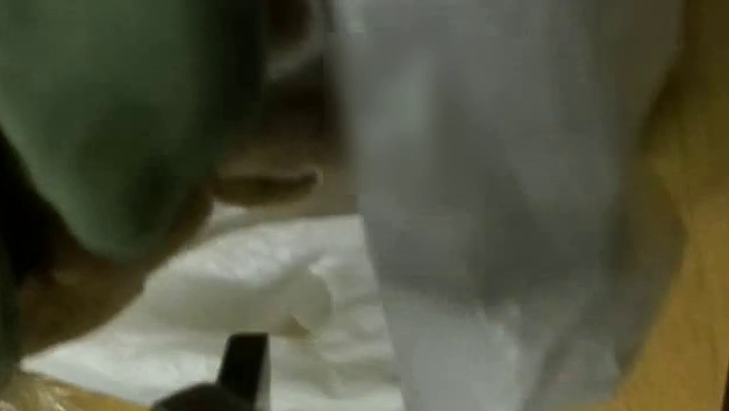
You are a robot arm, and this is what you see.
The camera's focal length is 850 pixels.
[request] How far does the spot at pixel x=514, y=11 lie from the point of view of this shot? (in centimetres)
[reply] 11.3 cm
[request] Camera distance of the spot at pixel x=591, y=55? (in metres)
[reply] 0.117 m
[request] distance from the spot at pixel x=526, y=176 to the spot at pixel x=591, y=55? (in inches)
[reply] 0.8 in
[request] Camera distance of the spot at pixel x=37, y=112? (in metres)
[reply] 0.127 m
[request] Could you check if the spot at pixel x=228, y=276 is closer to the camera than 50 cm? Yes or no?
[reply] Yes
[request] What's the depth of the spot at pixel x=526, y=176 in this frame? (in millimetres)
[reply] 126 mm
